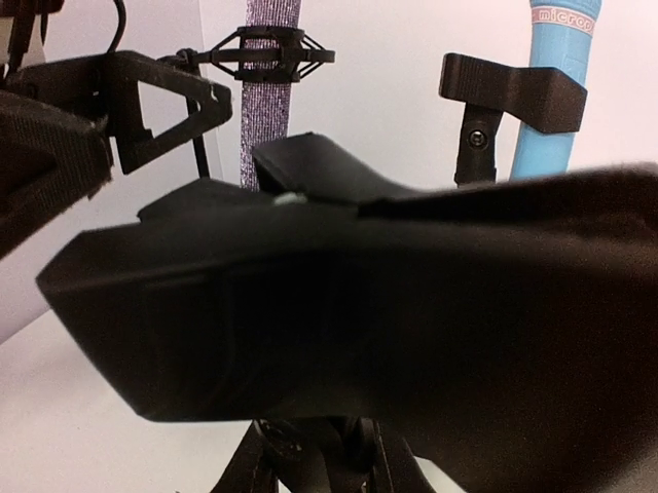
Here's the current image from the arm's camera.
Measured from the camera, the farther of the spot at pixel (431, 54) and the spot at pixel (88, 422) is the spot at pixel (431, 54).
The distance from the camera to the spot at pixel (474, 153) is 180 millimeters.
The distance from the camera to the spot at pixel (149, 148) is 157 millimeters.
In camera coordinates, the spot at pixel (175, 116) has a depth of 683 millimeters.
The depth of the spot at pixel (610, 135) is 432 millimeters.
